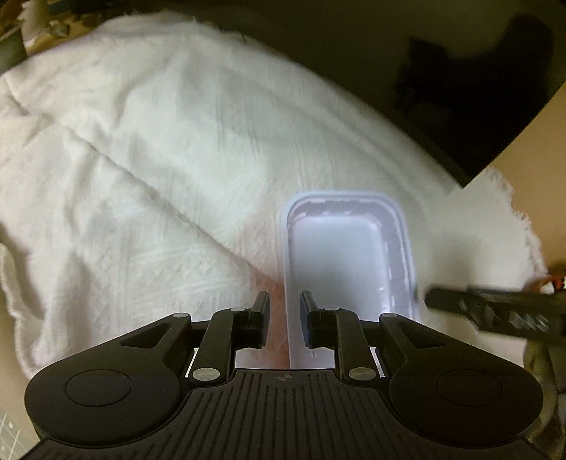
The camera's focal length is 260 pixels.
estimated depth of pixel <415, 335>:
7.7 cm.
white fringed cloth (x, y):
<142, 177>
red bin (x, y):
No red bin in this image.
